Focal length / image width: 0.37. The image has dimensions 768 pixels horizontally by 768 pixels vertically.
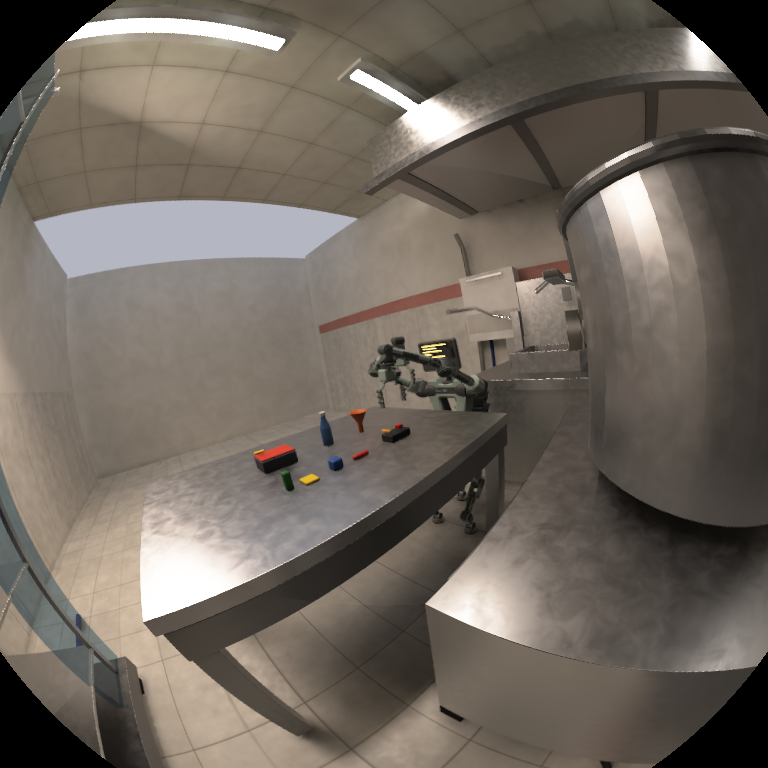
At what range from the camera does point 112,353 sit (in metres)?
3.50

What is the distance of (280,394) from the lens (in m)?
6.09

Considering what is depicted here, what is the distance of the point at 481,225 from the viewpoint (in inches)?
128.34

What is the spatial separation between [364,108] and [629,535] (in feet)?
11.93

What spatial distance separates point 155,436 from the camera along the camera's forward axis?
4109 millimetres

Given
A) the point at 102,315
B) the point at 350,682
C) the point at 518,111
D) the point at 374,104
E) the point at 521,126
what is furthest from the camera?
the point at 102,315

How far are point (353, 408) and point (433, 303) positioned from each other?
3.01 m

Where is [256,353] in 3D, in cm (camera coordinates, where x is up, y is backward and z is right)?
(66.4, -569.7, -277.8)

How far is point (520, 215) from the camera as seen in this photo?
9.333ft

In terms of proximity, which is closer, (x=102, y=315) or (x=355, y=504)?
(x=355, y=504)

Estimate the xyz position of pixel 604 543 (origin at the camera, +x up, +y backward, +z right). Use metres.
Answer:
(-0.342, -0.404, 0.473)

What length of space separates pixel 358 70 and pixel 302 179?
210.2 centimetres

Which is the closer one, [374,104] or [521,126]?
[521,126]

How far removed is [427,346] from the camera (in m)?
1.67

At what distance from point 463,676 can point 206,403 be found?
19.326 feet

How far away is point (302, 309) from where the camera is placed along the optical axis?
21.304ft

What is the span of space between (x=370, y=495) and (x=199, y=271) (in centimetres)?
609.1

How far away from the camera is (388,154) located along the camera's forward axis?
2.07 meters

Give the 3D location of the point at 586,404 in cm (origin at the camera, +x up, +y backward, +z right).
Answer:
(-11.4, -129.2, 113.1)

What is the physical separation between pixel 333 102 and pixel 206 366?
503.5 cm

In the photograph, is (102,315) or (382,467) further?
(102,315)

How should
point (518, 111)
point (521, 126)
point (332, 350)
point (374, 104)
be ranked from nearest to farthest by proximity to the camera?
1. point (518, 111)
2. point (521, 126)
3. point (374, 104)
4. point (332, 350)

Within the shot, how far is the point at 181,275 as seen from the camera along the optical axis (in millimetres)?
4426
